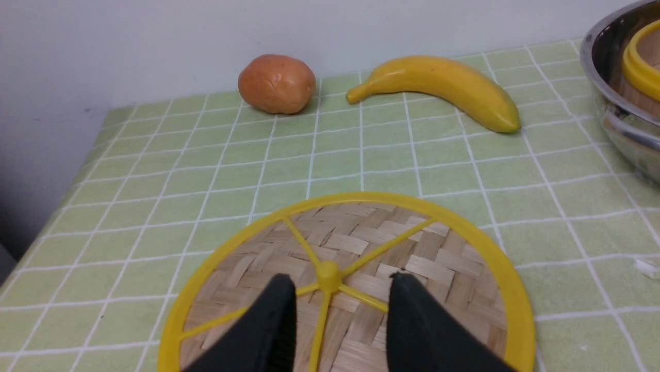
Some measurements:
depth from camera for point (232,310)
284 mm

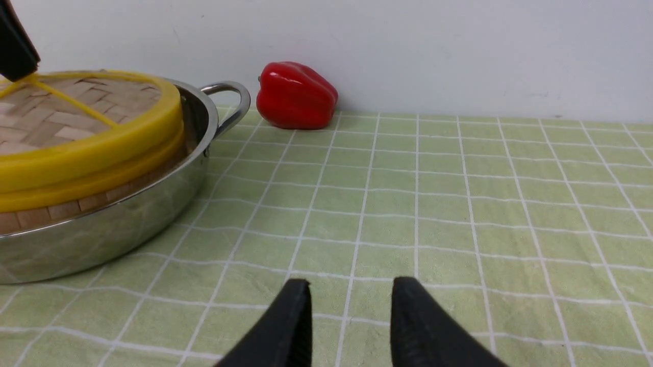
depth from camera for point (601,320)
87 mm

